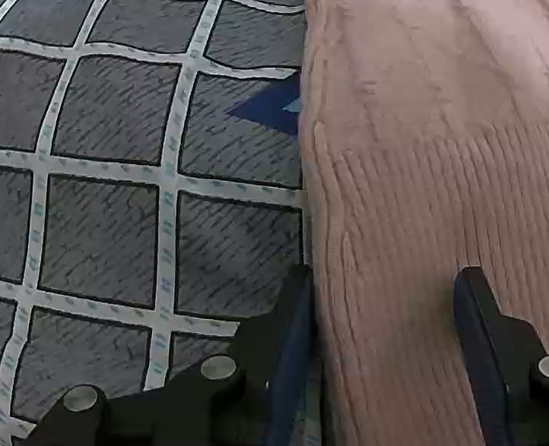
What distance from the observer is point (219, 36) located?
0.145 meters

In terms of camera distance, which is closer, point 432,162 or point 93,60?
point 432,162

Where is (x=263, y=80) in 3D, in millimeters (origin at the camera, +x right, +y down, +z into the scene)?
(-4, -43, 137)

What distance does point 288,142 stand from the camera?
0.128m

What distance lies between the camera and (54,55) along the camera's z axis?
0.138 m

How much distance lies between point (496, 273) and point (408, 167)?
0.118 ft

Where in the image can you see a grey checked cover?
(13, 120)

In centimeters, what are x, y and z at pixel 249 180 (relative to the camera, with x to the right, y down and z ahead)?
(-0.7, -1.1, 12.4)

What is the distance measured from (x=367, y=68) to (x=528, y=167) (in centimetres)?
5.5

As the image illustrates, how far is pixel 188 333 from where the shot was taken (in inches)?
4.40

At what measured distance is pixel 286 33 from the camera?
14.8 cm

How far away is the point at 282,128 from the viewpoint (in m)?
0.130

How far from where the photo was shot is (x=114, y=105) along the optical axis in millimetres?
131

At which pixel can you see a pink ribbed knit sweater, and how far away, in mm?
[530,105], 123 mm

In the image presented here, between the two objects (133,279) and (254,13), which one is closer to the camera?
(133,279)

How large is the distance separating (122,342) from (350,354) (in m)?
0.056

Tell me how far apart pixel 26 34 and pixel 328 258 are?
5.10 inches

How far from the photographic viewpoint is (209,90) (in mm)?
134
